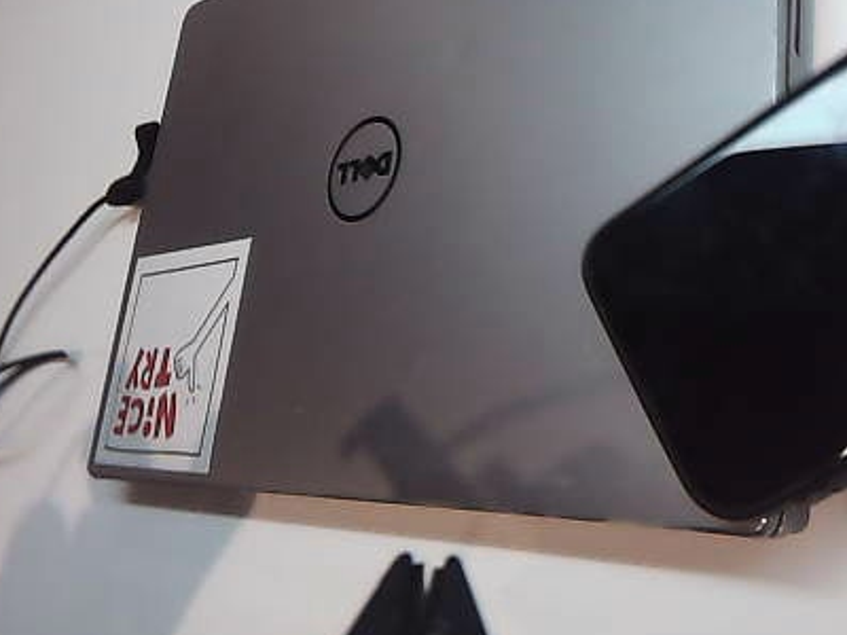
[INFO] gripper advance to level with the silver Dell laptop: 24.5 cm
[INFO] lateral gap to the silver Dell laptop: 3.6 cm left
